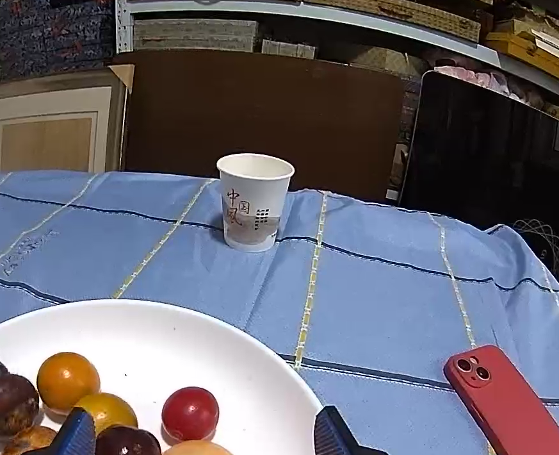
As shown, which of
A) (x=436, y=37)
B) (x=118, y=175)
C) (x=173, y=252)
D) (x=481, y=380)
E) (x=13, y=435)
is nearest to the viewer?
(x=13, y=435)

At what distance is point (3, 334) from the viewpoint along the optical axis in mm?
204

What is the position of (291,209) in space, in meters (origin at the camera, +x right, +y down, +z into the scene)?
(0.015, -0.021, 0.472)

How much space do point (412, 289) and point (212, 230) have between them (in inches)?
8.59

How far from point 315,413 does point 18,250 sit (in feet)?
1.110

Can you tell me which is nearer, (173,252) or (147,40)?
(173,252)

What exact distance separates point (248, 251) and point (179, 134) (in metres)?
0.899

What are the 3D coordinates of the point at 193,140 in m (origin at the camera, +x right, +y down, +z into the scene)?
(-0.255, -0.277, 1.190)

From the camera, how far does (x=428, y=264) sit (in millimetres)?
424

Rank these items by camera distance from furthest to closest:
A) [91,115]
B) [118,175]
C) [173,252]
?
1. [91,115]
2. [118,175]
3. [173,252]

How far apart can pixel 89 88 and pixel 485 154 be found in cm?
120.9

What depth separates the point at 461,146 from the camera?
1.044 meters

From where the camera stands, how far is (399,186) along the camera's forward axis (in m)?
1.203

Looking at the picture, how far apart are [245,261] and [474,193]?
954mm

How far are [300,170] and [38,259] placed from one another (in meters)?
0.936

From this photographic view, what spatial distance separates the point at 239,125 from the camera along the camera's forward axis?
3.839 ft

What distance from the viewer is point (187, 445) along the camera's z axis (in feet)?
0.459

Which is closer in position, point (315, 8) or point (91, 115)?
point (315, 8)

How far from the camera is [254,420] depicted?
205 mm

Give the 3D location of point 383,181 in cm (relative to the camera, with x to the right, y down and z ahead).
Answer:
(32.2, -15.1, 119.4)

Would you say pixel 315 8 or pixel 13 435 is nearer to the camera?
pixel 13 435

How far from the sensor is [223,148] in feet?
3.915

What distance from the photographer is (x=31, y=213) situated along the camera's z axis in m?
0.419
